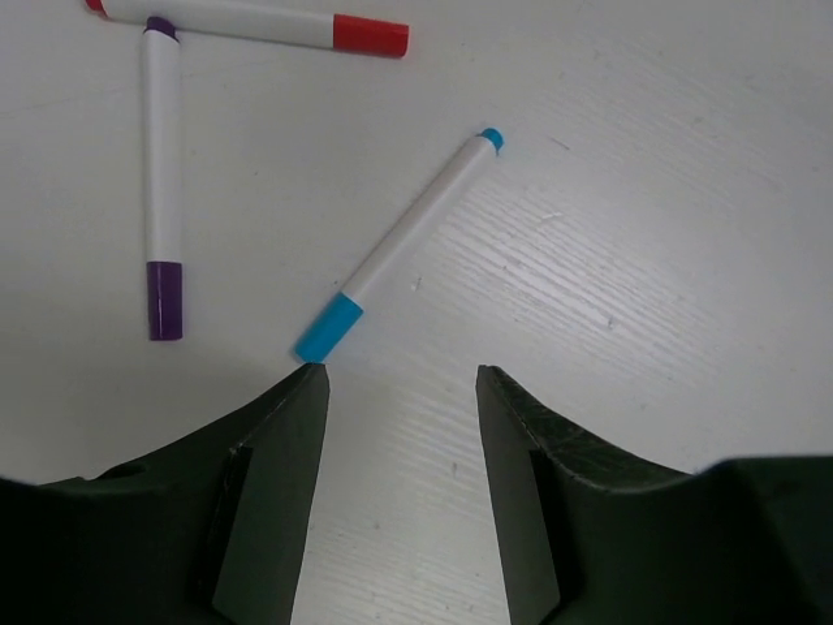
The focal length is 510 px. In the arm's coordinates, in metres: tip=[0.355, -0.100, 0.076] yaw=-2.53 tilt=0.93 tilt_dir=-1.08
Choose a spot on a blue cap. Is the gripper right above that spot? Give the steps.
Blue cap: pixel (342, 313)
Where the gripper would land: (383, 364)
Gap right in the image ≈ -0.016 m
Gap up in the image ≈ 0.021 m
Image right, in the arm's axes = (cos(yaw), sin(yaw)) = (cos(-2.53), sin(-2.53)) = (-0.819, -0.574)
Image up, in the arm's axes = (-sin(yaw), cos(yaw)) = (0.574, -0.819)
Move = gap right · image right + gap up · image up = -0.016 · (-0.819, -0.574) + 0.021 · (0.574, -0.819) = (0.025, -0.008) m
Target = tip + move = (0.355, -0.100) + (0.025, -0.008) = (0.380, -0.108) m
Length of the move = √(0.025² + (-0.008)²) = 0.026 m
Lined up (within 0.02 m)? 0.026 ≥ 0.02, so no
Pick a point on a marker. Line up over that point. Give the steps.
Marker: pixel (466, 166)
Where the gripper would land: (383, 364)
Gap right in the image ≈ 0.035 m
Gap up in the image ≈ 0.082 m
Image right, in the arm's axes = (cos(yaw), sin(yaw)) = (cos(-2.53), sin(-2.53)) = (-0.819, -0.574)
Image up, in the arm's axes = (-sin(yaw), cos(yaw)) = (0.574, -0.819)
Move = gap right · image right + gap up · image up = 0.035 · (-0.819, -0.574) + 0.082 · (0.574, -0.819) = (0.018, -0.087) m
Target = tip + move = (0.355, -0.100) + (0.018, -0.087) = (0.373, -0.187) m
Length of the move = √(0.018² + (-0.087)²) = 0.089 m
Lined up to begin with (within 0.02 m)? 0.089 ≥ 0.02, so no
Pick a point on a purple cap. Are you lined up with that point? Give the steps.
Purple cap: pixel (163, 274)
Where the gripper would land: (383, 364)
Gap right in the image ≈ -0.082 m
Gap up in the image ≈ 0.036 m
Image right, in the arm's axes = (cos(yaw), sin(yaw)) = (cos(-2.53), sin(-2.53)) = (-0.819, -0.574)
Image up, in the arm's axes = (-sin(yaw), cos(yaw)) = (0.574, -0.819)
Move = gap right · image right + gap up · image up = -0.082 · (-0.819, -0.574) + 0.036 · (0.574, -0.819) = (0.088, 0.018) m
Target = tip + move = (0.355, -0.100) + (0.088, 0.018) = (0.443, -0.082) m
Length of the move = √(0.088² + 0.018²) = 0.090 m
Lined up (within 0.02 m)? 0.090 ≥ 0.02, so no
